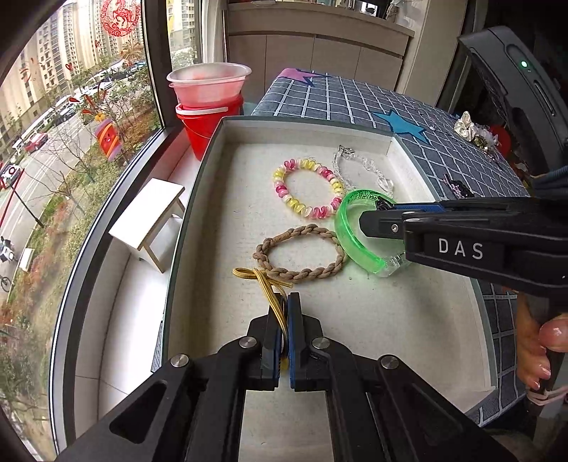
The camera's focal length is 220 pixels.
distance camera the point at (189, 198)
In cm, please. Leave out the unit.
13.5
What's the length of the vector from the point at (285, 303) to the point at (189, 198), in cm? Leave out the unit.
9.2
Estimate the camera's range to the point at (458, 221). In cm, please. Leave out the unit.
6.3
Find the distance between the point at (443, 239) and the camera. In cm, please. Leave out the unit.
6.4
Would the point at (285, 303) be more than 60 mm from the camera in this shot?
Yes
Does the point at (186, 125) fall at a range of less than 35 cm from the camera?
No
